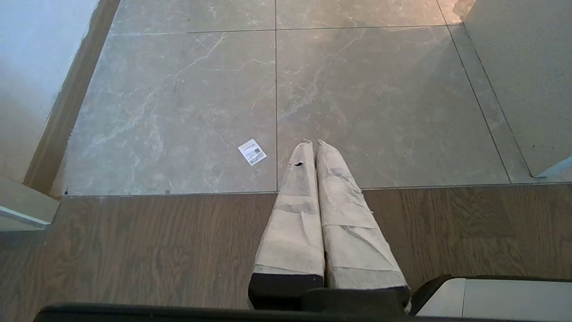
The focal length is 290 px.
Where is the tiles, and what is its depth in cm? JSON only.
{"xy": [187, 111], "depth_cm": 86.6}
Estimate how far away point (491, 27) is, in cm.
88.3
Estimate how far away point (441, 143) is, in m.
0.809
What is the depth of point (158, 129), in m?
0.836
